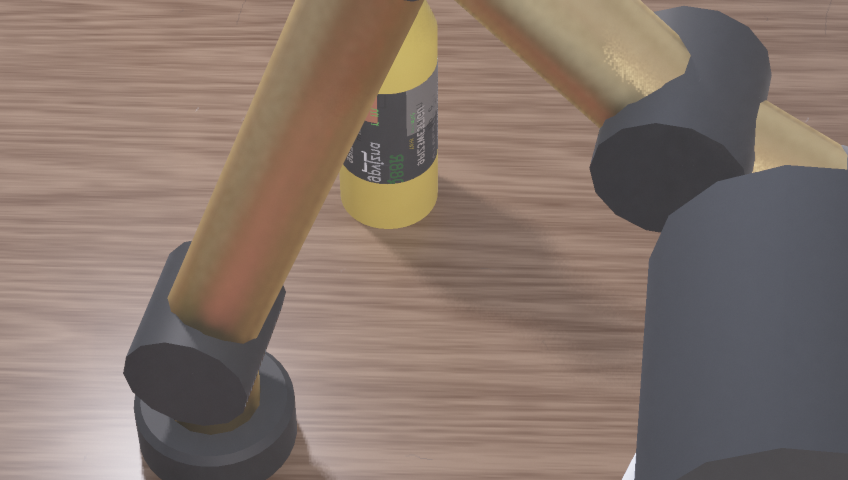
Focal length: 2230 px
In this image, the depth of the spot at pixel x=486, y=243 is roughly 1.35 m.
In this image, the depth of the spot at pixel x=521, y=151 is roughly 1.40 m.
The actual distance between the spot at pixel x=243, y=444 and the spot at pixel x=415, y=105 is close to 0.22 m.
From where the picture was taken, the spot at pixel x=415, y=105 is about 1.28 m away.
Going straight from the spot at pixel x=548, y=158 to the spot at pixel x=486, y=243 covers 0.08 m.
